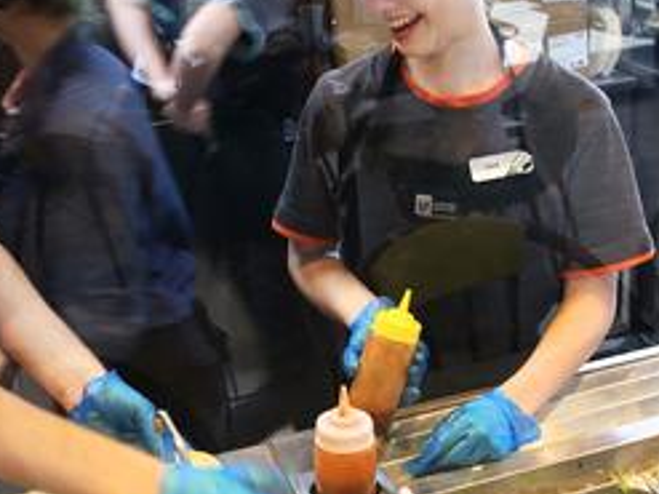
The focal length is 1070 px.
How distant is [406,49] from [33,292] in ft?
2.30

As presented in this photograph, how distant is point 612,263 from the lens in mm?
1713

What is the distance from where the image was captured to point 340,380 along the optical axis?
5.98 ft

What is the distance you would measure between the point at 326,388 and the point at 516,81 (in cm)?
71

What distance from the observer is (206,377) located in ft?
7.17

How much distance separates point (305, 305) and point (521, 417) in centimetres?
74

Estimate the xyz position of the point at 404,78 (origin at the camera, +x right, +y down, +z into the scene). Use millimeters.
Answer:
(128, -283, 1810)

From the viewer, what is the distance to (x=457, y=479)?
4.52 ft

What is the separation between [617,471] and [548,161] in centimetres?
55

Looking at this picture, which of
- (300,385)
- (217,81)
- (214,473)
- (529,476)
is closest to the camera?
(214,473)

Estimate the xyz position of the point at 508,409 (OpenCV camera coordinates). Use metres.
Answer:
(0.24, 0.22, 1.43)

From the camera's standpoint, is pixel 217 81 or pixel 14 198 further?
pixel 217 81

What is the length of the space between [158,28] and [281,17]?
1.23ft

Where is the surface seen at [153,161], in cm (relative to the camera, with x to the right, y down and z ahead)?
(-34, -17, 213)

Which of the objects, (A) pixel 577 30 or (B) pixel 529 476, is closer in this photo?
(B) pixel 529 476

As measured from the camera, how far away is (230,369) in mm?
2412

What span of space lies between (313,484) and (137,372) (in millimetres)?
609

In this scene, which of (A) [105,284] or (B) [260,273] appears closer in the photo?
(A) [105,284]

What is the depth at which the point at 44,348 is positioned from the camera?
1.57 metres

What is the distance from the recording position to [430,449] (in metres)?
1.39

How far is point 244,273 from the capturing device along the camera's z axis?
2786 mm

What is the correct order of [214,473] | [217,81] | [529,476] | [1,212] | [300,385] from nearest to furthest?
[214,473] → [529,476] → [1,212] → [300,385] → [217,81]

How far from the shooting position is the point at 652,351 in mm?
1641
